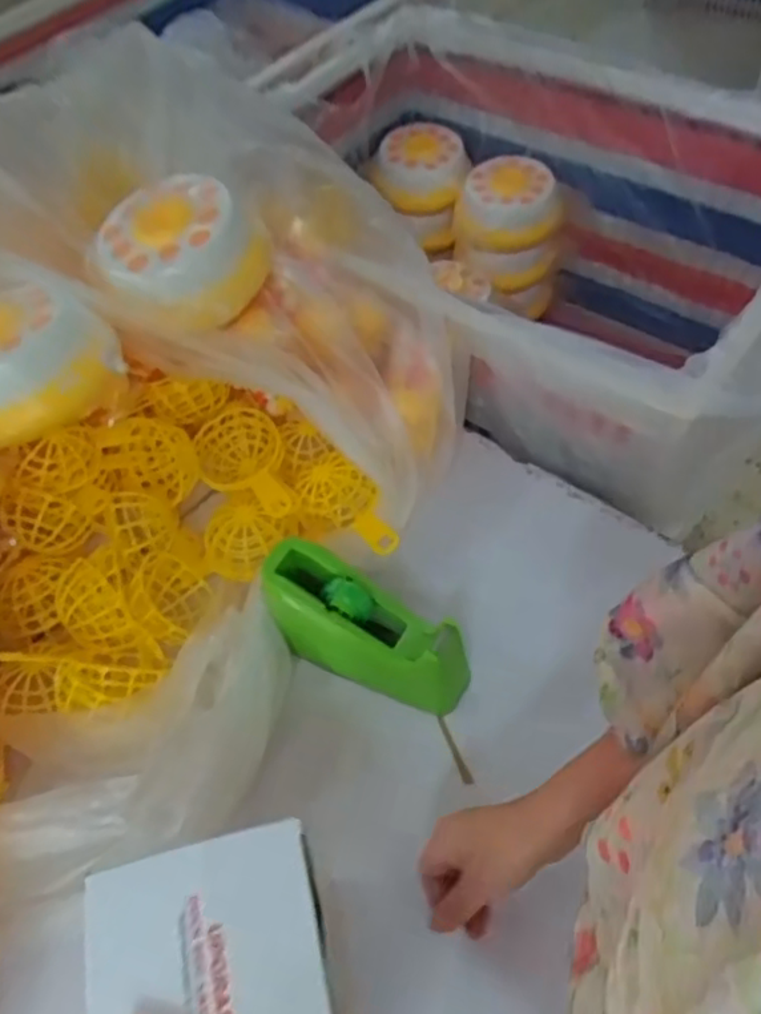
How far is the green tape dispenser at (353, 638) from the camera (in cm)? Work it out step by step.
Endpoints: (261, 574), (466, 691)
Physical size ≈ 21.8 cm
Size in pixels = √((466 - 261)² + (691 - 574)²) = 236 px
Focal length ≈ 760 px
Distance = focal length × physical size / size in pixels = 760 × 21.8 / 236 = 70.2 cm
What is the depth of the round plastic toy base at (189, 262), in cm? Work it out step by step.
Endpoints: (130, 194), (238, 318)
Physical size ≈ 17.1 cm
Size in pixels = √((238 - 130)² + (318 - 194)²) = 164 px
Distance = focal length × physical size / size in pixels = 760 × 17.1 / 164 = 79.2 cm
